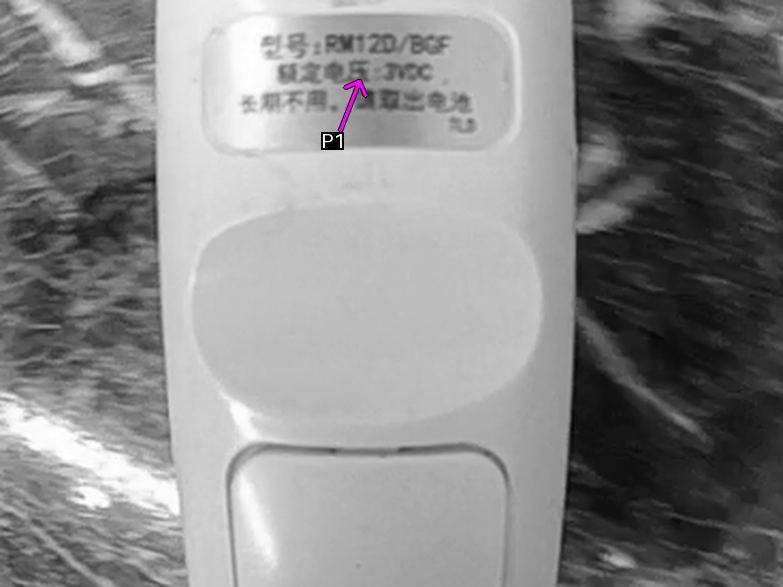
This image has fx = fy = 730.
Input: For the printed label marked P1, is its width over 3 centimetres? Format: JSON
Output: {"value": false}
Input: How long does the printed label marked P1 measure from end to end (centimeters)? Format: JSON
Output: {"value_cm": 2.8}
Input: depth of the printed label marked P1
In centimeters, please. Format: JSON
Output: {"value_cm": 6.2}
